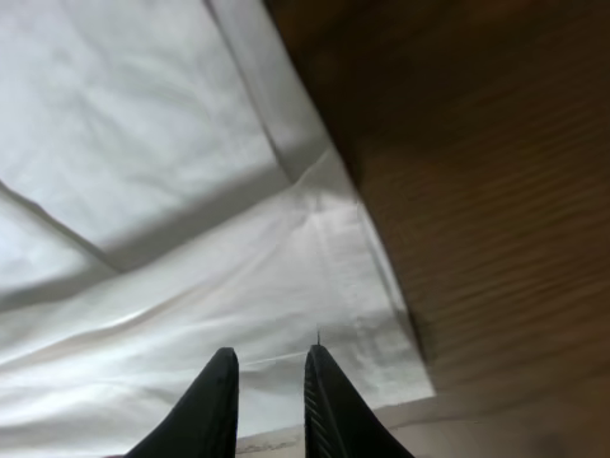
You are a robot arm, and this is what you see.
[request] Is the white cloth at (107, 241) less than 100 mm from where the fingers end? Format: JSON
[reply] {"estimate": false}
